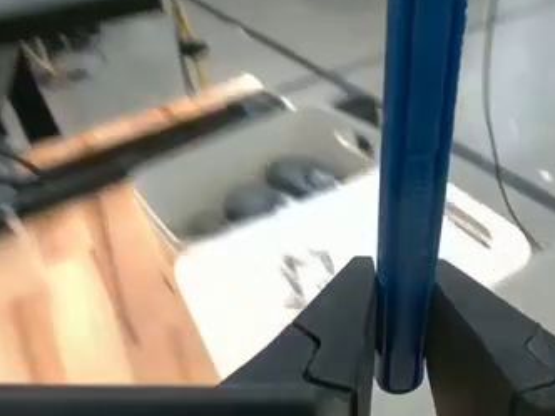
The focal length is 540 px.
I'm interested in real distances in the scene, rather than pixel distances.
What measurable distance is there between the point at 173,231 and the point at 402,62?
348mm

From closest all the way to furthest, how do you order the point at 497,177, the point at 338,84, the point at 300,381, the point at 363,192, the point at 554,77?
the point at 300,381, the point at 363,192, the point at 497,177, the point at 554,77, the point at 338,84

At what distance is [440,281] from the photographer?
0.090m

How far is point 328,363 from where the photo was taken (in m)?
0.064

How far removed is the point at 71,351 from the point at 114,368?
45 millimetres

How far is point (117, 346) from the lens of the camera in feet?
1.399

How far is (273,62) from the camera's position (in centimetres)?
332.6

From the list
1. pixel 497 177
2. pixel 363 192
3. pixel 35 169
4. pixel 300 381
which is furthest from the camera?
pixel 497 177

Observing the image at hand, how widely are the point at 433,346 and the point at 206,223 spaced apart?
40.8 cm

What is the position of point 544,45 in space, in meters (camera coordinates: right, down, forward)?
(1.480, -0.902, 2.785)

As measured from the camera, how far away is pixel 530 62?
8.660ft

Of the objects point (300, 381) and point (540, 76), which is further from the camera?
point (540, 76)

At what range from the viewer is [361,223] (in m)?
0.386

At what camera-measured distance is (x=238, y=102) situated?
724 mm

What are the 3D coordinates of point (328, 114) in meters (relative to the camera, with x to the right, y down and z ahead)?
(0.050, -0.089, 0.510)

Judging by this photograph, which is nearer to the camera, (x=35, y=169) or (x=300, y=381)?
(x=300, y=381)

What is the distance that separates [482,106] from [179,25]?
1650 millimetres

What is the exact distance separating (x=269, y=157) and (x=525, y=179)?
62.66 inches

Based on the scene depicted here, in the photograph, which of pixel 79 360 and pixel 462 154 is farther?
pixel 462 154

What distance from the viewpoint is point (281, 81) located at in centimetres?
305.5

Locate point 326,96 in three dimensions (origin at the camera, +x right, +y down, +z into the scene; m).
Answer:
(0.265, -0.585, 2.793)

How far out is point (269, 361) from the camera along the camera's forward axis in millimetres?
65

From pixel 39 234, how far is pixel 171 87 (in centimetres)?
259.9
